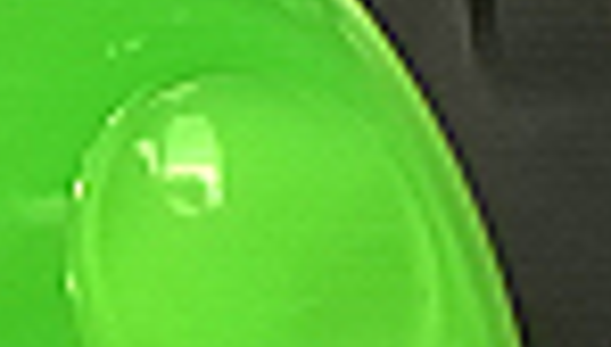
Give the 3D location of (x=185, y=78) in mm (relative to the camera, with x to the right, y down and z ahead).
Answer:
(-28, -23, 177)

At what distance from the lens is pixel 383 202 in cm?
15.5

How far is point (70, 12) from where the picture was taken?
0.556 ft

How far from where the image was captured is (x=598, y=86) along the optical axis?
17.30 inches

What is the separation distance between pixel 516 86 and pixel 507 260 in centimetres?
10.8

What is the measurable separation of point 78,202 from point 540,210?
1.057 ft

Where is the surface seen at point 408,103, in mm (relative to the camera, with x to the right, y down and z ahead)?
(15, -10, 105)

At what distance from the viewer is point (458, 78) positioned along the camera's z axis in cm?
46.4

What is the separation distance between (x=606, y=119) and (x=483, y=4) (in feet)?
0.344

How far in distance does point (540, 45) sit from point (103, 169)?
33.1 cm

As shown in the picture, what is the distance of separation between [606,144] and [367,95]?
1.134ft

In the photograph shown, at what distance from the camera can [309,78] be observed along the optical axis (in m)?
0.153

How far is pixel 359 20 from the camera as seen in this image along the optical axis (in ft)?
0.354

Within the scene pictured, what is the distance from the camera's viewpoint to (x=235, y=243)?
0.175m

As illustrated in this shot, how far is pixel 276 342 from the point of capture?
0.171 metres

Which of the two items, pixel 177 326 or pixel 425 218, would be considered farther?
pixel 177 326

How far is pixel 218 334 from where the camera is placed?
178 mm

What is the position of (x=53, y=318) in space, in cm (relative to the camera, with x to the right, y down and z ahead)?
(-6.2, 3.6, 19.4)

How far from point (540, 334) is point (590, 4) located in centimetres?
20.3
